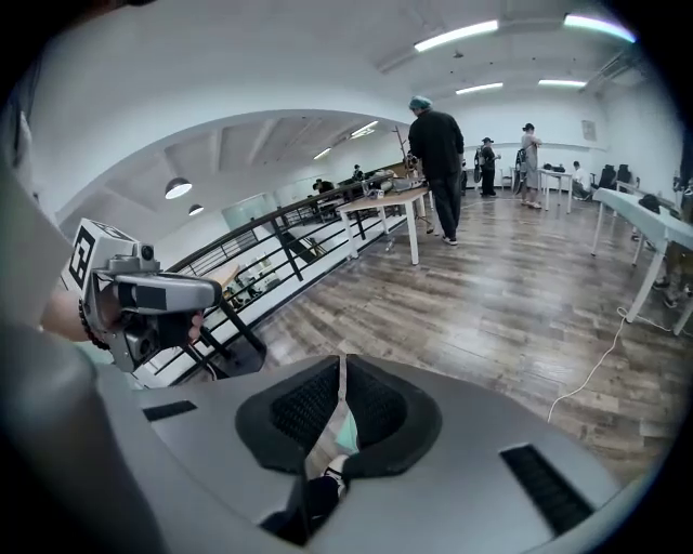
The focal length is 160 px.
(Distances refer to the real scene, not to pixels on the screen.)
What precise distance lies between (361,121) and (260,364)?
7.027 metres

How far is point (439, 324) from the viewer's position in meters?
1.028

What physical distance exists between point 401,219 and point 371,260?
5.523 feet

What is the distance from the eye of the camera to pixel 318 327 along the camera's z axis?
4.531 ft

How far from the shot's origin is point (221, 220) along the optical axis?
5415 mm

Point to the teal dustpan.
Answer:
[342,433]

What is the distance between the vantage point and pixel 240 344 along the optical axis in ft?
4.703

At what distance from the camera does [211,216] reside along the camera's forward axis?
515.5 cm

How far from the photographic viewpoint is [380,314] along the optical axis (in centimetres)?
130.2

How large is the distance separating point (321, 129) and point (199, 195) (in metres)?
5.100

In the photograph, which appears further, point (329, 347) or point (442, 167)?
point (442, 167)

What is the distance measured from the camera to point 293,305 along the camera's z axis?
179.1 centimetres

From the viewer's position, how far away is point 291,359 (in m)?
1.147

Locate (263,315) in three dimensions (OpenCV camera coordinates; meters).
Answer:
(-0.896, 0.469, 1.717)

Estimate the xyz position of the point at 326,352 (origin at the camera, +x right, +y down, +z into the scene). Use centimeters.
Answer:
(-12.1, 57.5, 113.1)

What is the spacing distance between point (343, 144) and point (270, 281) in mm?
6350

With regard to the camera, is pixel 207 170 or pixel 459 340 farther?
pixel 207 170

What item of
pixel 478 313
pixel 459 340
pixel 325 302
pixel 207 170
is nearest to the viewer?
pixel 459 340
